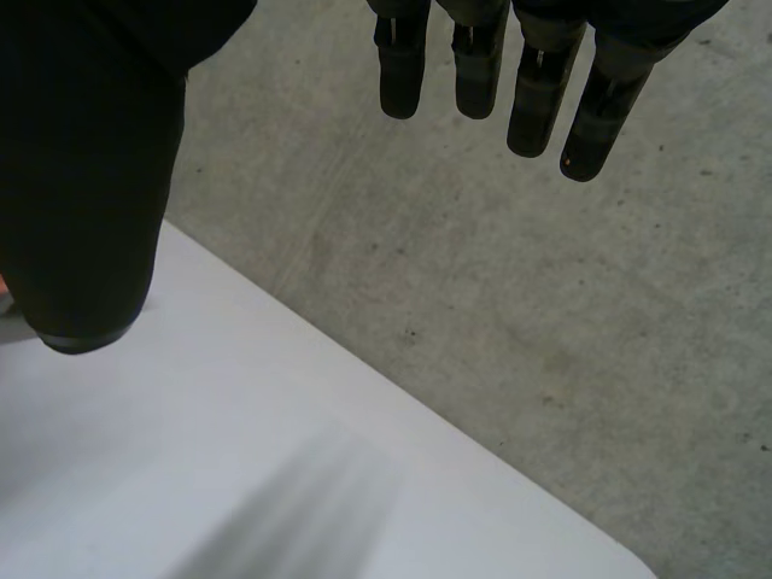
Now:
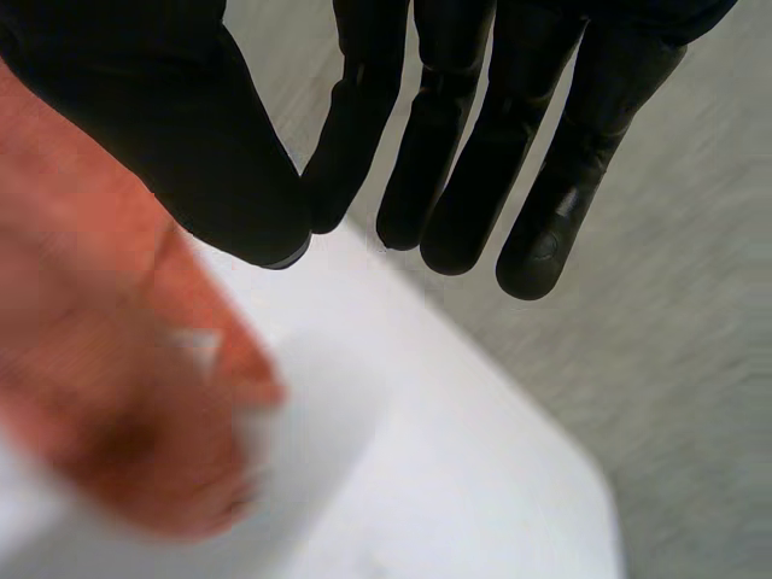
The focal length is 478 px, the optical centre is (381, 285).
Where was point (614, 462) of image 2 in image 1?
[663, 551]
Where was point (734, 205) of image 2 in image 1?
[706, 293]
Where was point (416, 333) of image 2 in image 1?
[449, 456]
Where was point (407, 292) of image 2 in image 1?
[429, 414]
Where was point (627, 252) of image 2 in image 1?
[625, 347]
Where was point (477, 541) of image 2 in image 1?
out of view
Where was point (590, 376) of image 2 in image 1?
[619, 468]
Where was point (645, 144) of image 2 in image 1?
[617, 252]
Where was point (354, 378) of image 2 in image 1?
[409, 522]
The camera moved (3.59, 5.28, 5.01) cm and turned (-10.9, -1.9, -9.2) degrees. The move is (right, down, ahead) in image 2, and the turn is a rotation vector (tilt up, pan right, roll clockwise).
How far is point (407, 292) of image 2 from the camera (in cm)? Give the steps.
Match in image 1: (429, 414)
Lens distortion: small
Corrected for the turn = (429, 414) rotated by (10.9, 1.9, 9.2) degrees = (430, 328)
Disparity in y = 328 - 292 = 36 px
Pixels from centre = 328 - 285 = 43 px
Depth = (focal length * move down - pixels from centre * move ahead) / disparity = (478 * 5.28 - 43 * 5.01) / 36 = (2523.84 - 215.43) / 36 = 2308.41 / 36 = 64.1 cm
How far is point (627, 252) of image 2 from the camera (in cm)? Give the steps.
Match in image 1: (625, 347)
Lens distortion: small
Corrected for the turn = (625, 347) rotated by (10.9, 1.9, 9.2) degrees = (636, 296)
Disparity in y = 296 - 252 = 44 px
Pixels from centre = 296 - 285 = 11 px
Depth = (focal length * move down - pixels from centre * move ahead) / disparity = (478 * 5.28 - 11 * 5.01) / 44 = (2523.84 - 55.11) / 44 = 2468.73 / 44 = 56.1 cm
